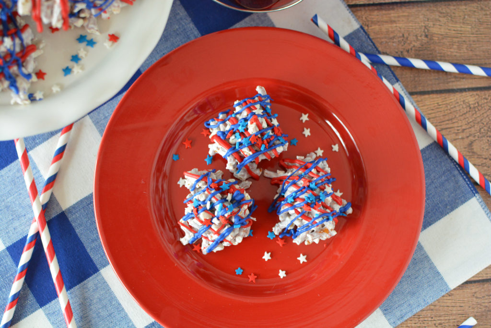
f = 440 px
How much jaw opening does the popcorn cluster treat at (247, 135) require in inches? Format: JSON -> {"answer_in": 2.0}
